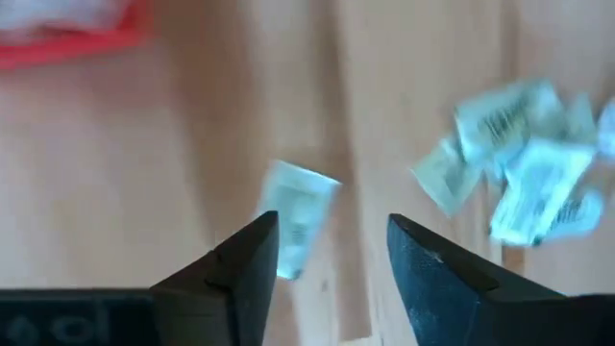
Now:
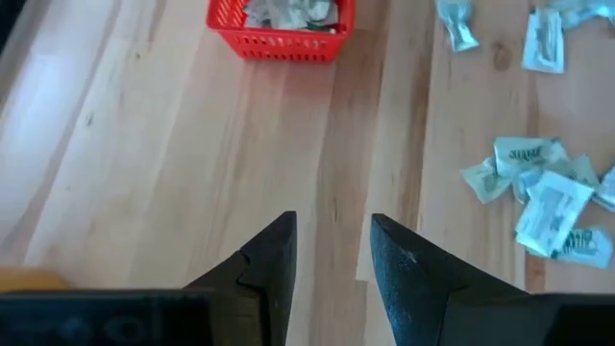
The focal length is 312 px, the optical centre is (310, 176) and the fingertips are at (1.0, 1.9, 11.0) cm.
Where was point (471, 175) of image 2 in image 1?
[427, 173]
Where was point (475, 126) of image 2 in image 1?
[423, 87]
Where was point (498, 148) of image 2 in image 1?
[462, 122]
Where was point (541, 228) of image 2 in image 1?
[523, 215]
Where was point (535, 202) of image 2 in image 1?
[516, 187]
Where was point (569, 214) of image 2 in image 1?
[559, 190]
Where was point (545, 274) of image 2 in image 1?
[524, 262]
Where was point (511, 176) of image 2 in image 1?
[483, 159]
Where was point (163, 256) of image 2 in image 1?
out of view
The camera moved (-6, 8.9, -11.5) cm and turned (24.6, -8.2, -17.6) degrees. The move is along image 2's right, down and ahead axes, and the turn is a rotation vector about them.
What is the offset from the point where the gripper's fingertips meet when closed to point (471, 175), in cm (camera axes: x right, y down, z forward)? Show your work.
Match in image 1: (427, 173)
Lens distortion: small
Without the rotation = (427, 173) rotated by (-24.6, 8.2, 17.6) degrees = (471, 372)
Disparity in y = 372 - 175 = 197 px
Pixels from centre = 372 - 176 = 196 px
Depth = (focal length * move down - pixels from centre * move ahead) / disparity = (312 * 8.9 - 196 * (-11.5)) / 197 = (2776.8 - (-2254)) / 197 = 5030.8 / 197 = 25.5 cm
Right of the camera ≈ 13.3 cm
Down from the camera ≈ 0.0 cm
Offset = (right, down, depth) - fingertips = (13.3, 0.0, 25.5) - (1.0, 1.9, 11.0) = (12.3, -1.9, 14.5) cm
Would closing now pinch that exact spot? no
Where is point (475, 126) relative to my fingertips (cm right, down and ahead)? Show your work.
Match in image 1: (423, 87)
Lens distortion: small
Without the rotation = (423, 87) rotated by (-24.6, 8.2, 17.6) degrees = (478, 269)
Disparity in y = 269 - 126 = 143 px
Pixels from centre = 269 - 176 = 93 px
Depth = (focal length * move down - pixels from centre * move ahead) / disparity = (312 * 8.9 - 93 * (-11.5)) / 143 = (2776.8 - (-1069.5)) / 143 = 3846.3 / 143 = 26.9 cm
Right of the camera ≈ 14.4 cm
Down from the camera ≈ -4.3 cm
Offset = (right, down, depth) - fingertips = (14.4, -4.3, 26.9) - (1.0, 1.9, 11.0) = (13.4, -6.2, 15.9) cm
Would closing now pinch that exact spot? no
